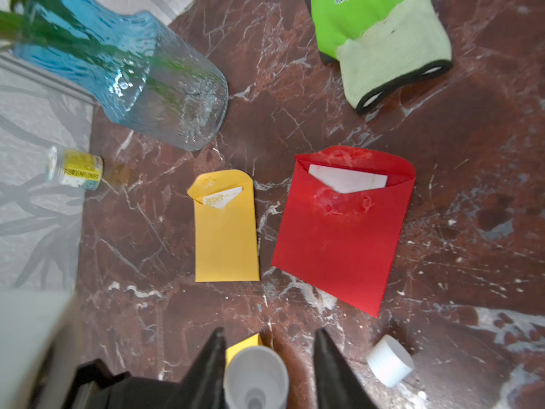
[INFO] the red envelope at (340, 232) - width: 0.108 m
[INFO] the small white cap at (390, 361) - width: 0.028 m
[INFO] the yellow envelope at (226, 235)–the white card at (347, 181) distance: 0.161 m
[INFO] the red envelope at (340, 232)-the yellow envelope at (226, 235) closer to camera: the red envelope
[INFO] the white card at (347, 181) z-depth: 0.211 m
